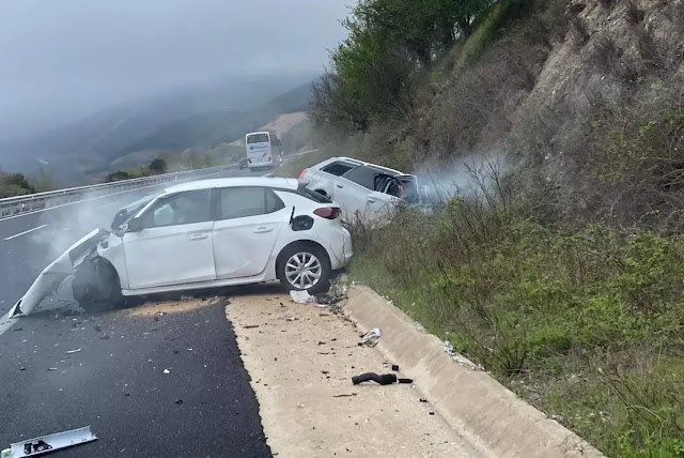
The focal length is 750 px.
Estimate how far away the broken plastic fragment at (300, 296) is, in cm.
1044.5
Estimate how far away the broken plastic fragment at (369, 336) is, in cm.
808.6
